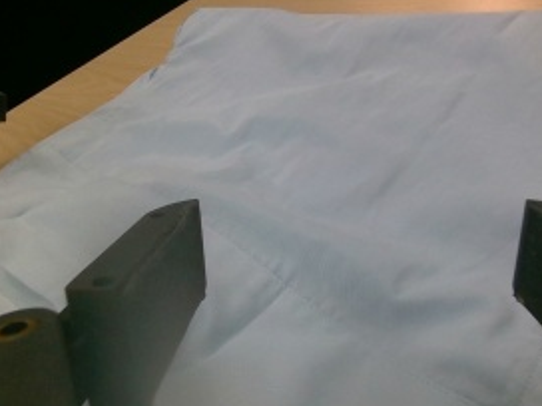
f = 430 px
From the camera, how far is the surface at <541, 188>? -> About 17.7 cm.
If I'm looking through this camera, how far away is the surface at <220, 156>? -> About 29.1 cm.
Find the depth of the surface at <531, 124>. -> About 20.3 cm.
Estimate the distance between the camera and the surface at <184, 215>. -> About 9.6 cm.
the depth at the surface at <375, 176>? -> About 22.0 cm.
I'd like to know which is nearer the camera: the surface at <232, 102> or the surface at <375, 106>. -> The surface at <375, 106>.
